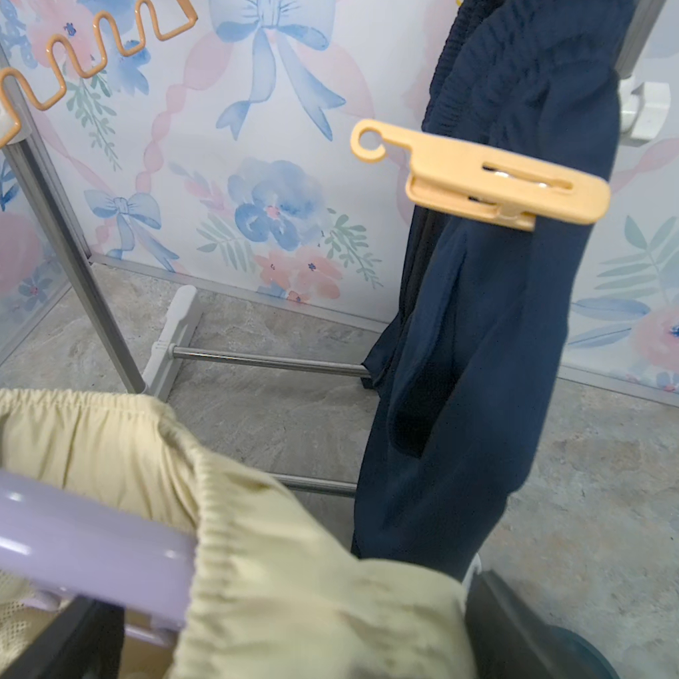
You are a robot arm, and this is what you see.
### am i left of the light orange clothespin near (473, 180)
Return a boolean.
True

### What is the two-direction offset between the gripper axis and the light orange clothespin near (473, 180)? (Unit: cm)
Right by 5.4 centimeters, then up by 6.6 centimeters.

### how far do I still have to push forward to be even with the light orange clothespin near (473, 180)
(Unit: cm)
9.1 centimeters.

